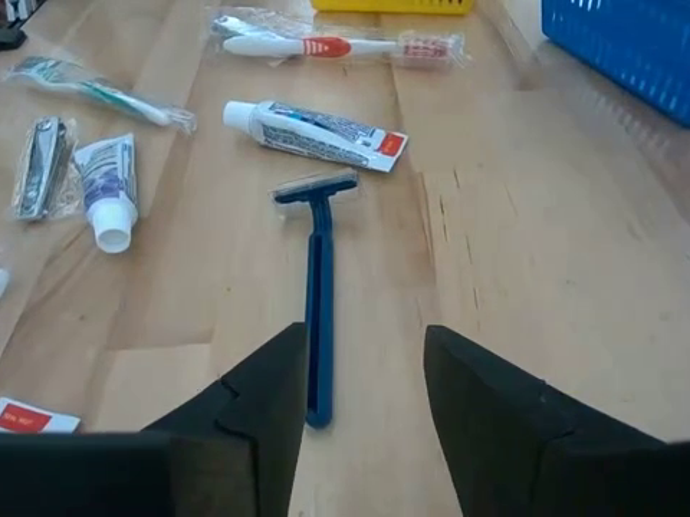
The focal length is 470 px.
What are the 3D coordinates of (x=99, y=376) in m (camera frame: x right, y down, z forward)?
(-0.097, 0.047, 0.181)

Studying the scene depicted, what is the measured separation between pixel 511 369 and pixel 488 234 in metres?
0.138

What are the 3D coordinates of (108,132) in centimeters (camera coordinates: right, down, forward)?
(-15.2, -8.1, 29.4)

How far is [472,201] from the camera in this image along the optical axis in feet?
0.735

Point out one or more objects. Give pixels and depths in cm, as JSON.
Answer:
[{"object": "dark blue razor", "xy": [316, 302], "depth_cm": 18.8}]

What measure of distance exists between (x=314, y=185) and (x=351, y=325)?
7.0 centimetres

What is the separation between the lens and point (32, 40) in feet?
1.329

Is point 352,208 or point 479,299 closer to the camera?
point 479,299

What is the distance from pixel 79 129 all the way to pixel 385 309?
0.242 meters

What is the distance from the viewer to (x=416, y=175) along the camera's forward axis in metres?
0.239

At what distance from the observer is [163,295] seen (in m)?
0.204

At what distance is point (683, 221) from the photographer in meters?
0.204

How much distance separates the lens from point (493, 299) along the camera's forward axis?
188mm

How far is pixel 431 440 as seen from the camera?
0.154m

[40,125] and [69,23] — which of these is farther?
[69,23]

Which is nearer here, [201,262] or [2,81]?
[201,262]

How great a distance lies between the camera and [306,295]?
0.191 metres

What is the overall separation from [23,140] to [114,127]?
63 millimetres
